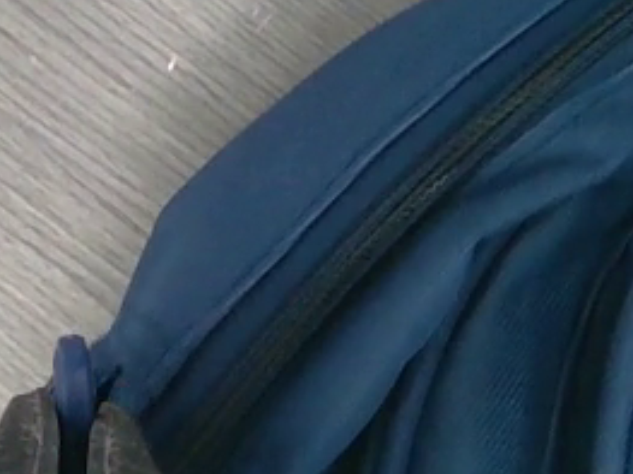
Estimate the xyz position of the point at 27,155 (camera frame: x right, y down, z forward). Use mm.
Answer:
(-69, -20, 243)

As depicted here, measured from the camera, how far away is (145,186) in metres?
0.245

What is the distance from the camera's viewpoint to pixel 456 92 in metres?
0.181

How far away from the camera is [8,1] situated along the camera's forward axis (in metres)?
0.241

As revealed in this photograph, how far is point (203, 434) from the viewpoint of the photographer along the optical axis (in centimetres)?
16.0

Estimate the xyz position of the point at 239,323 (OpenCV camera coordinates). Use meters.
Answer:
(-0.012, 0.014, 0.164)

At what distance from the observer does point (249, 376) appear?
0.537ft

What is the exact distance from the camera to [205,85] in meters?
0.245

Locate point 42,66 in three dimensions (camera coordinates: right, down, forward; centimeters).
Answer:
(-6.5, -4.1, 24.2)

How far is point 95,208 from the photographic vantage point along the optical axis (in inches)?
9.62

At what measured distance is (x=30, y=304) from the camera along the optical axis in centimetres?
24.4

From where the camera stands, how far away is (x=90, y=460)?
0.117 metres
